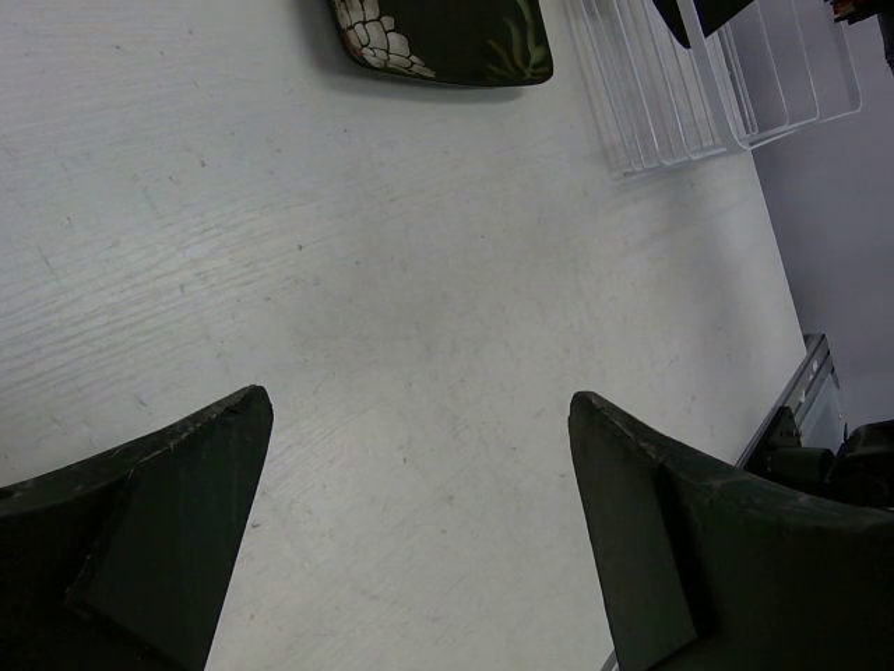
Where is the square black floral plate at (472,42) left-right relative to the gripper fingers, and how far, in mm? About 29 millimetres to the right, I think.
How far is the square black floral plate at (472,42) beyond where the jaws currently end, along the gripper axis, in mm? That'd be 330 millimetres.
